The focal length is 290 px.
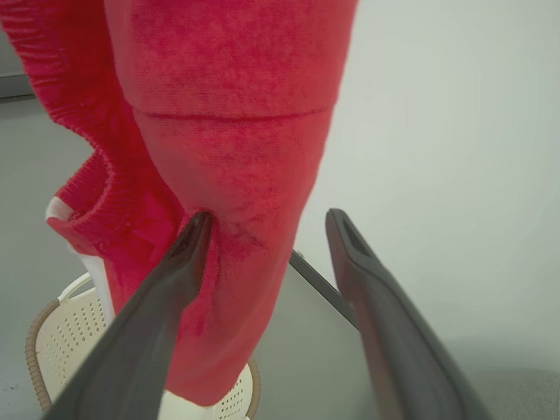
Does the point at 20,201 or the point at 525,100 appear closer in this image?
the point at 525,100

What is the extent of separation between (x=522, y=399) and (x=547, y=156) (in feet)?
1.292

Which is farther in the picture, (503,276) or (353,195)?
(353,195)

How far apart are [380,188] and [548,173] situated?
0.748ft

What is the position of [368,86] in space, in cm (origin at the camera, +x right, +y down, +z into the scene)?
(15.5, -21.7, 51.3)

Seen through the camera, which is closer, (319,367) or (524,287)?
(524,287)

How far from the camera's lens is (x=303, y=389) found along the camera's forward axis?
0.594 m

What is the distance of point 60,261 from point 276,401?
0.537 meters

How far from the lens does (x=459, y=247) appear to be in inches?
19.29

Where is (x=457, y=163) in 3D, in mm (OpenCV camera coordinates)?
(272, -71, 461)

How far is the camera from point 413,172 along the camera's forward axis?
50.5 centimetres

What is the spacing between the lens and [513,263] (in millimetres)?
447

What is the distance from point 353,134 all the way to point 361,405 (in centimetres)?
54.5

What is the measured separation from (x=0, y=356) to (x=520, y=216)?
0.849m

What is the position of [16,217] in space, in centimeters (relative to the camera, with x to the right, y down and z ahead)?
(-55.0, 1.7, 54.0)

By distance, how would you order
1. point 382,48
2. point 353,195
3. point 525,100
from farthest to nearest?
1. point 353,195
2. point 382,48
3. point 525,100

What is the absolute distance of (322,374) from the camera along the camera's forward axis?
2.086 ft

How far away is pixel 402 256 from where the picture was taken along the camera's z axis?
55.8 cm

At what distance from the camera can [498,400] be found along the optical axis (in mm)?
509

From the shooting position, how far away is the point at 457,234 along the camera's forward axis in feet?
1.598

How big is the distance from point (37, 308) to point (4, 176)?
279mm

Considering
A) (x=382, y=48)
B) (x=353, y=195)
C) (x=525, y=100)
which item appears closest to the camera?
(x=525, y=100)

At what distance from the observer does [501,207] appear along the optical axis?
17.28 inches
